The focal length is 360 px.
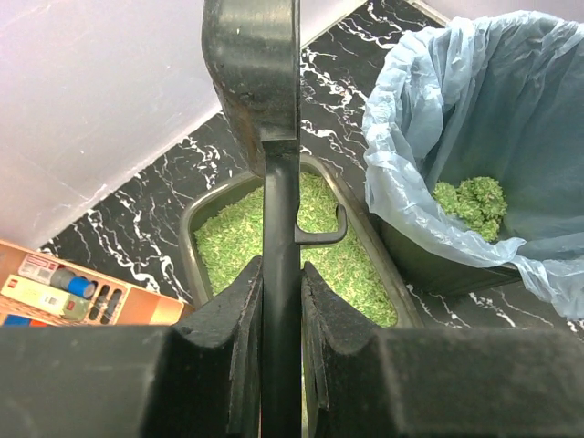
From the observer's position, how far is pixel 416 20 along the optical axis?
0.681 m

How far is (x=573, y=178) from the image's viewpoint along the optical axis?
0.362m

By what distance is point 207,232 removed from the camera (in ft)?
1.845

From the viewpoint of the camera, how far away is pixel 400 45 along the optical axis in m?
0.322

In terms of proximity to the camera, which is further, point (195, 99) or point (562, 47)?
point (195, 99)

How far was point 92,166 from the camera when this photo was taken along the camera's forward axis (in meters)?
0.604

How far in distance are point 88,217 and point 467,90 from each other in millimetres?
617

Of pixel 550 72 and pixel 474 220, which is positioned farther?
pixel 474 220

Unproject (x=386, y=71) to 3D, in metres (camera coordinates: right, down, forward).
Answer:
(0.089, -0.132, 0.314)

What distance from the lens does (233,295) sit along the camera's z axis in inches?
3.99

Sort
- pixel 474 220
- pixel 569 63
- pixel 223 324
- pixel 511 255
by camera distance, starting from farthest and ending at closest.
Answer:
pixel 474 220
pixel 569 63
pixel 511 255
pixel 223 324

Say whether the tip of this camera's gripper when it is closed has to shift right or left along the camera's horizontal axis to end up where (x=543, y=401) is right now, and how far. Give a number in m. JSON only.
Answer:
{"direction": "right", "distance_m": 0.024}

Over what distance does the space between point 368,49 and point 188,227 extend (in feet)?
1.575

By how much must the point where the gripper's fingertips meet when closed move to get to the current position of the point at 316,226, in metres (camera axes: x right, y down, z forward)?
(0.049, -0.011, 0.398)

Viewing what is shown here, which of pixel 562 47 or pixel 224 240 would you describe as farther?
pixel 224 240

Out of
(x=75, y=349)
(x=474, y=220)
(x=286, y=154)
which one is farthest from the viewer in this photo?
(x=474, y=220)

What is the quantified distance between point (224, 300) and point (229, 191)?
41.3cm

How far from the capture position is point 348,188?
49.9 cm

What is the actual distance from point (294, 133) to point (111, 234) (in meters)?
0.585

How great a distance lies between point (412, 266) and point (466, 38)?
25.1 cm

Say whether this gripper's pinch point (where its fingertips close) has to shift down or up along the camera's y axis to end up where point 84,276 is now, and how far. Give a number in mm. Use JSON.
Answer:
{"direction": "down", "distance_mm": 72}

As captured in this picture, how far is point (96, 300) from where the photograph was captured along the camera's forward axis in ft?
1.866

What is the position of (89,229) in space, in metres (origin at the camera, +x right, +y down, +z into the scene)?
(-0.345, 0.014, 0.626)

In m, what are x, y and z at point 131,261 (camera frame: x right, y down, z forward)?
(-0.255, 0.066, 0.593)

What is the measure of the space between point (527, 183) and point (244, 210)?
0.394m

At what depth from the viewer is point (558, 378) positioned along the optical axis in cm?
3.1

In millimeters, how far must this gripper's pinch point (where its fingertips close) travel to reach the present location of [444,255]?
174
